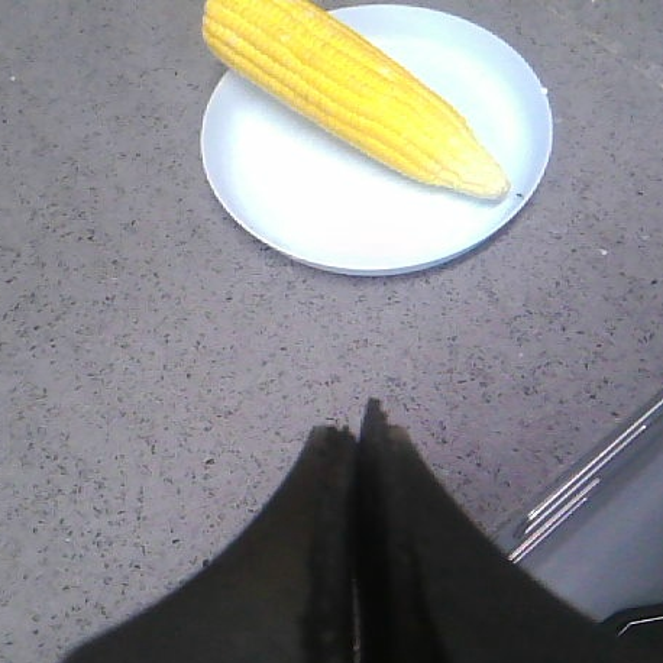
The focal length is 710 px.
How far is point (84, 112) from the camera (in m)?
0.416
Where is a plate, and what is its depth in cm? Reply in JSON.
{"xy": [336, 210], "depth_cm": 36.6}
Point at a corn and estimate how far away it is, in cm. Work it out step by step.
Position in the image: (300, 54)
Endpoints: (333, 133), (384, 54)
Apparent span = √((384 − 333)² + (133 − 54)²) = 94 px
Real span ≈ 4.6 cm
Depth = focal length × real span ÷ apparent span = 710 × 4.6 ÷ 94 = 34.7 cm
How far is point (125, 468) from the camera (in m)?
0.309
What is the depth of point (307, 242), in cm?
35.3
